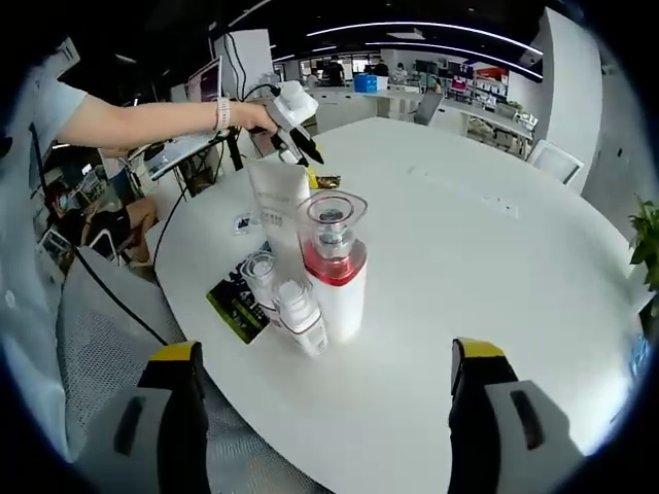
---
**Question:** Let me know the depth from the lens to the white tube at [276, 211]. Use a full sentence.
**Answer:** The white tube at [276, 211] appears at a camera distance of 15.3 centimetres.

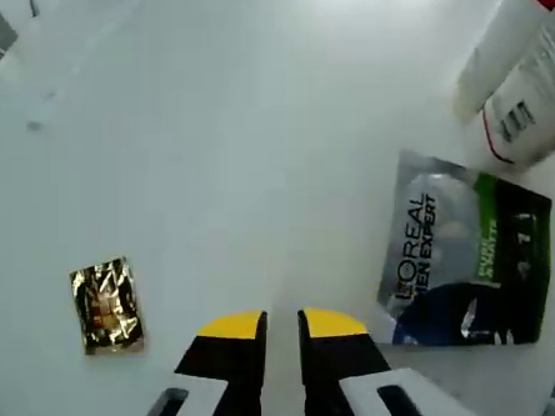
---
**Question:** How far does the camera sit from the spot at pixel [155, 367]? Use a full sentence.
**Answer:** The spot at pixel [155, 367] has a depth from the camera of 13.0 centimetres.

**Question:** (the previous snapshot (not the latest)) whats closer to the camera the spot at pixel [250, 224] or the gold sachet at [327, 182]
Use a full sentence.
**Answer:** The spot at pixel [250, 224] and the gold sachet at [327, 182] differ in depth, and the closer of them is the spot at pixel [250, 224].

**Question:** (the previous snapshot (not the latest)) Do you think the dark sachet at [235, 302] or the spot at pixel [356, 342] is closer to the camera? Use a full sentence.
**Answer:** Checking the dark sachet at [235, 302] against the spot at pixel [356, 342], the one with less depth is the spot at pixel [356, 342].

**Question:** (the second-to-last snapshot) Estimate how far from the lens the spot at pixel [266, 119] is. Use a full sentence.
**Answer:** The spot at pixel [266, 119] has a depth from the camera of 31.9 centimetres.

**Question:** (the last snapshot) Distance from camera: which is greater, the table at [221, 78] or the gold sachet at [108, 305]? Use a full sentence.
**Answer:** Depth comparison of the table at [221, 78] and the gold sachet at [108, 305]: the farther is the table.

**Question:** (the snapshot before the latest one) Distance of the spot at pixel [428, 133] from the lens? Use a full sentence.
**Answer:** The image puts the spot at pixel [428, 133] at a depth of 76.3 centimetres.

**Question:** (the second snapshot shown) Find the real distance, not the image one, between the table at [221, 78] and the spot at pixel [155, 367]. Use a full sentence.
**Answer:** The direct distance between the table at [221, 78] and the spot at pixel [155, 367] works out to 20.9 centimetres.

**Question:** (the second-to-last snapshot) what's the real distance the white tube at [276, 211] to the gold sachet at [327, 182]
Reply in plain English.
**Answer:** Straight-line distance, the white tube at [276, 211] to the gold sachet at [327, 182]: 34.7 centimetres.

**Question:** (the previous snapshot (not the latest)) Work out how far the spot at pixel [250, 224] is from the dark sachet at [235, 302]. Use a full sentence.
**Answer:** Going straight from the spot at pixel [250, 224] to the dark sachet at [235, 302] covers 16.9 centimetres.

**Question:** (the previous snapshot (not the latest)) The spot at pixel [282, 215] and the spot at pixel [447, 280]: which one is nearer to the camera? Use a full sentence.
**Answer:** Of the two, the spot at pixel [282, 215] and the spot at pixel [447, 280], the one nearest the camera is the spot at pixel [282, 215].

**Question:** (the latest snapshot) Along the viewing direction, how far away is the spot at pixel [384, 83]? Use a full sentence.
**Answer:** Along the camera's viewing axis, the spot at pixel [384, 83] is 17.1 centimetres out.

